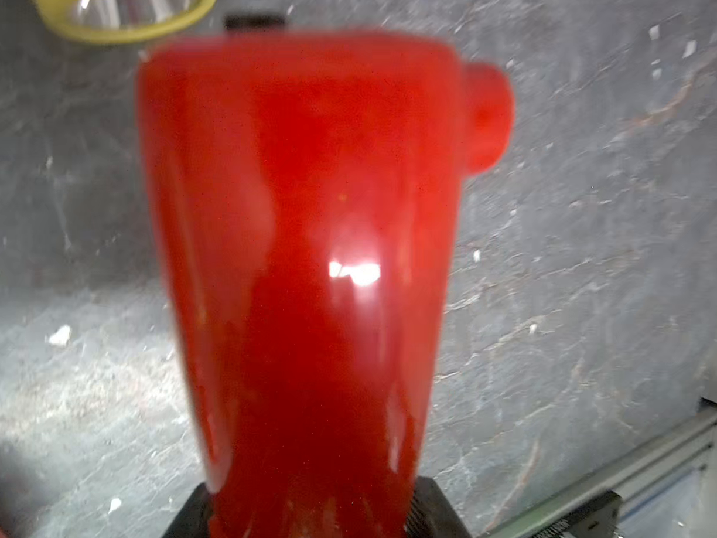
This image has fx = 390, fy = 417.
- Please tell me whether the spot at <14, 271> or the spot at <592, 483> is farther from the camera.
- The spot at <592, 483>.
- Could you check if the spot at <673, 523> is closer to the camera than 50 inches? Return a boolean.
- True
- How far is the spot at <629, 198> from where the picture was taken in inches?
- The camera is 12.1 inches from the spot at <629, 198>.
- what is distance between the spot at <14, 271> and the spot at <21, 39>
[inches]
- I'd say 2.6 inches.
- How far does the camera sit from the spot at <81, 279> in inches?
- The depth is 5.0 inches.
